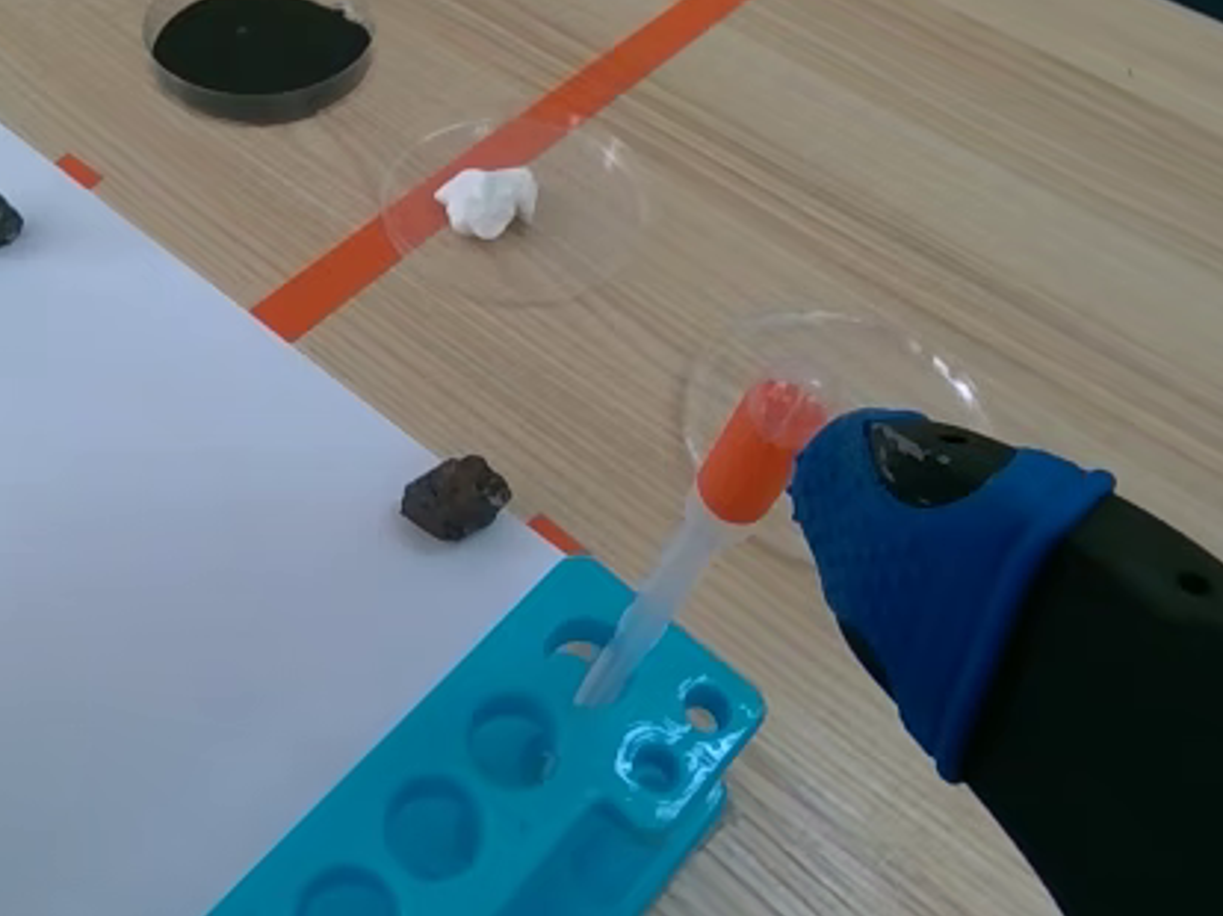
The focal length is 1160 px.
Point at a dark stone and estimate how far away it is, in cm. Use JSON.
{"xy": [456, 500], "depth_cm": 31.3}
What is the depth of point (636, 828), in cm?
26.2
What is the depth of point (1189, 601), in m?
0.07
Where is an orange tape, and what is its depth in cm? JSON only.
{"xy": [361, 255], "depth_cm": 39.0}
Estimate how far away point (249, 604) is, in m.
0.31
